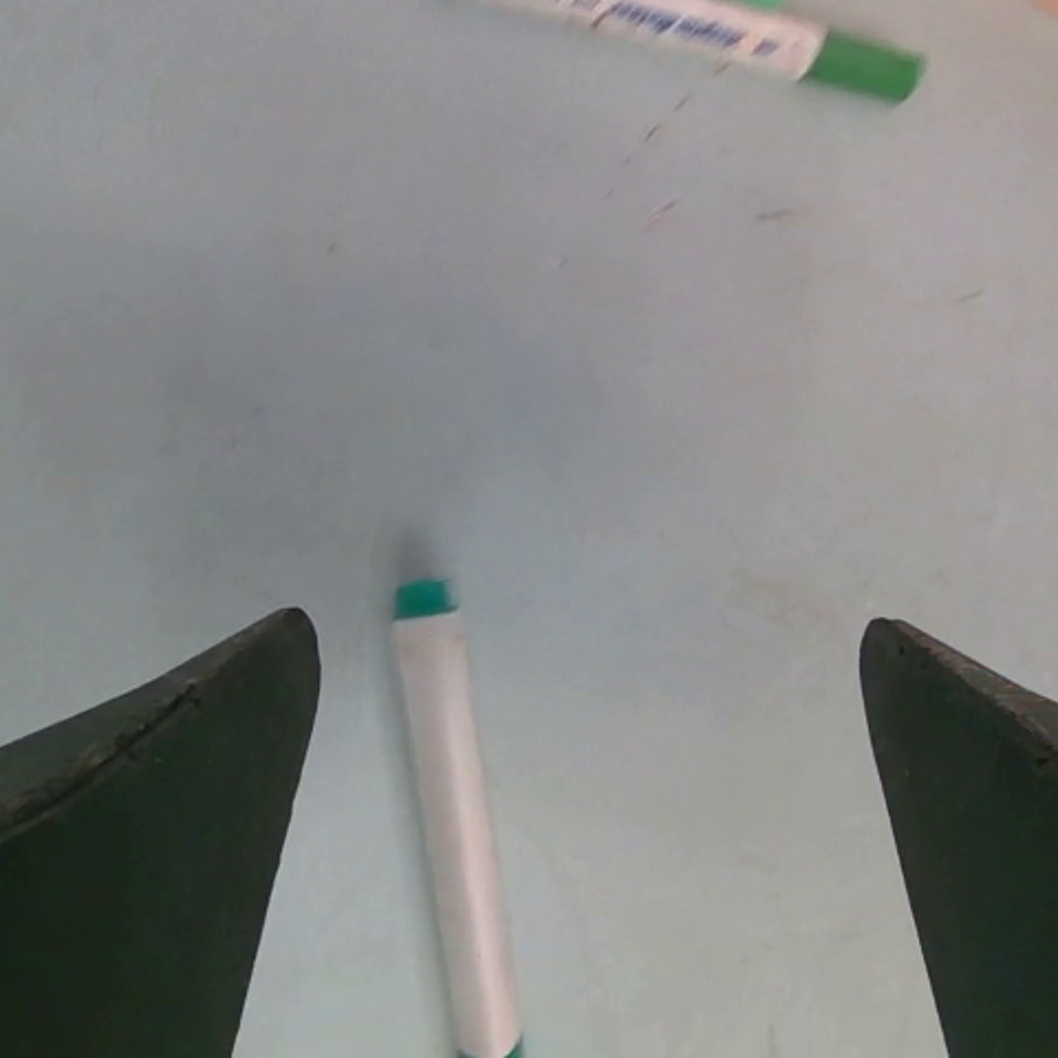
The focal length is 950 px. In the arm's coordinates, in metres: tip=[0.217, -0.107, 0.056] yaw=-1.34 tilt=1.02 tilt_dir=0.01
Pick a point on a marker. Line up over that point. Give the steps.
Marker: pixel (428, 633)
Where the gripper would land: (500, 641)
Error right in the image ≈ -0.017 m
Error up in the image ≈ 0.002 m
Image right, in the arm's axes = (cos(yaw), sin(yaw)) = (cos(-1.34), sin(-1.34)) = (0.229, -0.973)
Image up, in the arm's axes = (-sin(yaw), cos(yaw)) = (0.973, 0.229)
Move = error right · image right + error up · image up = -0.017 · (0.229, -0.973) + 0.002 · (0.973, 0.229) = (-0.002, 0.017) m
New position = tip + move = (0.217, -0.107) + (-0.002, 0.017) = (0.215, -0.090) m
Distance to move = √((-0.002)² + 0.017²) = 0.017 m
Already lined up (within 0.02 m)? 0.017 < 0.02, so yes
